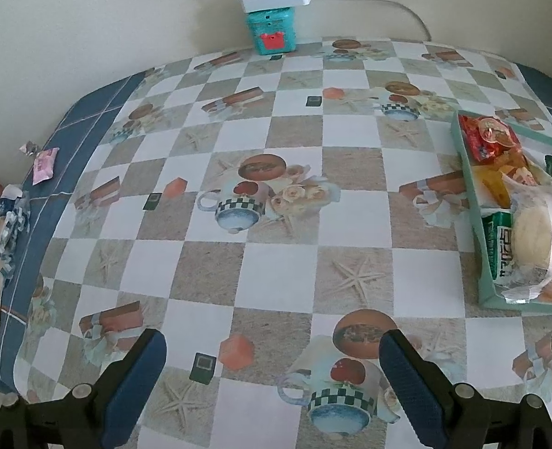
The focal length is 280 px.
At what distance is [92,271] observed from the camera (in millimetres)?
280

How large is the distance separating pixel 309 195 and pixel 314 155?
5.5 centimetres

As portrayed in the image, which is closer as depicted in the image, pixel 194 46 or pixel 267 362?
pixel 267 362

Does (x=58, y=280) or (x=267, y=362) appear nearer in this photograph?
(x=267, y=362)

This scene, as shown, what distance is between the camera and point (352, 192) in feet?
0.88

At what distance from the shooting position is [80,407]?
5.2cm

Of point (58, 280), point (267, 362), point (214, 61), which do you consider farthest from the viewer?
point (214, 61)

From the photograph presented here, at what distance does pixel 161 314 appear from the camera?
0.24 m

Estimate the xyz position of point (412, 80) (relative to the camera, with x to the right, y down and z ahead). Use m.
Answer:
(0.204, -0.222, 0.355)

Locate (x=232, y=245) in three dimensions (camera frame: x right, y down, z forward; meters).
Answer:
(-0.040, 0.020, 0.262)

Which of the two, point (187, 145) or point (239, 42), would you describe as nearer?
point (187, 145)

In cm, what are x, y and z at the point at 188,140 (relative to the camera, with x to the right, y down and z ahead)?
(-11.7, -11.6, 35.9)

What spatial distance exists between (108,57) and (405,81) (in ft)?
2.12

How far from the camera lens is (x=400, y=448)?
14.4 cm

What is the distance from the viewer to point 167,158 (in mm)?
350

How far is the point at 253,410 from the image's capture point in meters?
0.18

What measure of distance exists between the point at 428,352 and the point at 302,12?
57.2cm

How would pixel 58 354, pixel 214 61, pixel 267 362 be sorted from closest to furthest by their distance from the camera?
pixel 267 362 < pixel 58 354 < pixel 214 61

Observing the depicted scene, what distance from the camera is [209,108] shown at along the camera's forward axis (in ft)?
1.28

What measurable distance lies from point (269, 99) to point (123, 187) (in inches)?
9.18

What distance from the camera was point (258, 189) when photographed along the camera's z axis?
29.0 cm

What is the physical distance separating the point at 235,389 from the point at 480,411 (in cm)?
18.5

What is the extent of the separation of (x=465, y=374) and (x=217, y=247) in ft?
0.81
